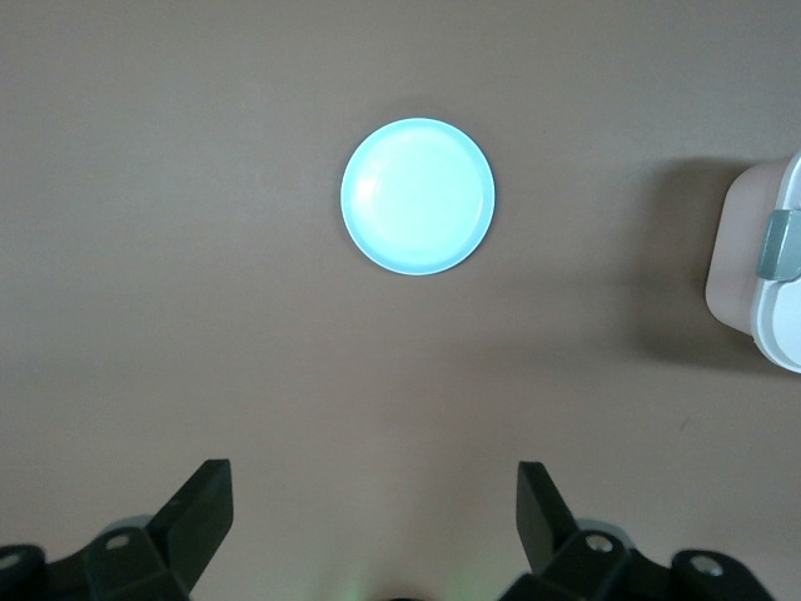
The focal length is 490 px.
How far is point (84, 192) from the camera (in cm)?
61.7
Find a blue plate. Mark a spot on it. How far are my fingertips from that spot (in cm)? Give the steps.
Where the fingertips would meet: at (374, 489), depth ≈ 16.4 cm
Blue plate: at (418, 188), depth ≈ 59.3 cm
Forward = object depth − fingertip depth = 59.3 − 16.4 = 42.9 cm
Right of the fingertips ≈ 2.8 cm
Down from the fingertips ≈ -20.6 cm
Straight-line distance = √(forward² + right² + down²) = √(42.9² + 2.8² + (-20.6)²) = 47.7 cm
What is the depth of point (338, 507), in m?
0.677
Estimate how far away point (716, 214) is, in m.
0.589
